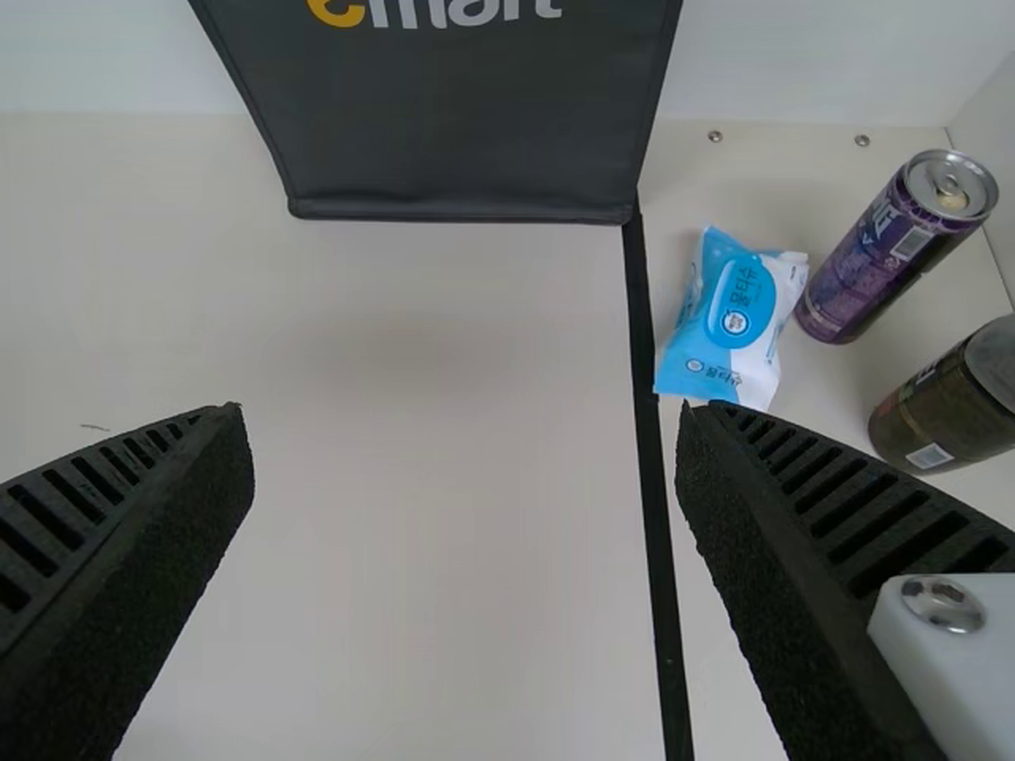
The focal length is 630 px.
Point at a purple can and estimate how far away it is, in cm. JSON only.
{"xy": [939, 198], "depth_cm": 37.4}
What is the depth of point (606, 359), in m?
0.492
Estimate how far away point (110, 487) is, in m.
0.086
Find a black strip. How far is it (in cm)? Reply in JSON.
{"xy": [674, 704], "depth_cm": 38.9}
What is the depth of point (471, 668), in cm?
39.6
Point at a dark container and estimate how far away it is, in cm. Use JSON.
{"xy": [949, 419], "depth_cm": 38.5}
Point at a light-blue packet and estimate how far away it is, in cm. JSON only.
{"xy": [741, 297], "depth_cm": 44.9}
